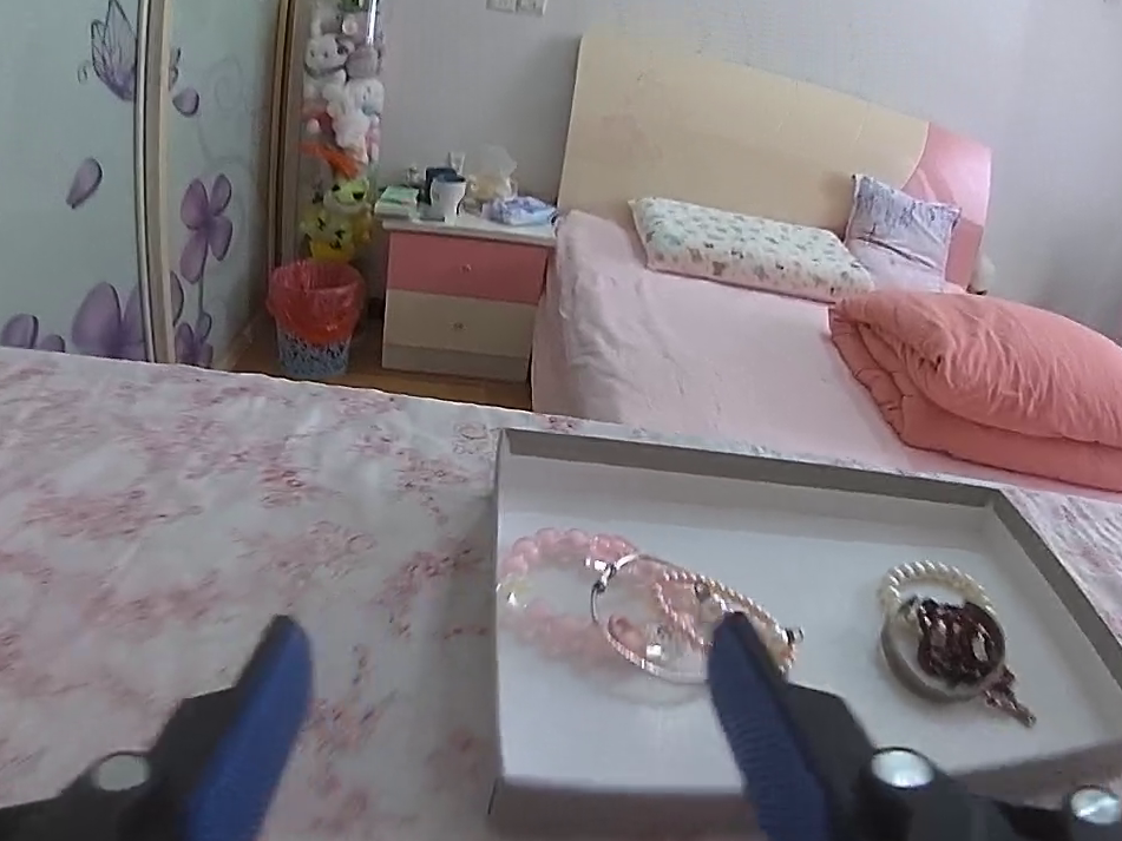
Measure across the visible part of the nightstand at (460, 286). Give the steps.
True span: about 46.1 cm
Edge pixels: (452, 373), (468, 214)
Span in pixels = sqrt((468 - 452)^2 + (373 - 214)^2) = 160 px
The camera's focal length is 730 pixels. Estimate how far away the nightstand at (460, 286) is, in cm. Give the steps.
Depth = focal length * true span / span in pixels = 730 * 46.1 / 160 = 210.3 cm
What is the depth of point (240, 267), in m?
1.94
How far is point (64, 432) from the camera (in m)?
0.37
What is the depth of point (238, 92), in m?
1.65
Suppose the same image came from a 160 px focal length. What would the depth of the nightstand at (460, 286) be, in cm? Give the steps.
Depth = focal length * true span / span in pixels = 160 * 46.1 / 160 = 46.1 cm
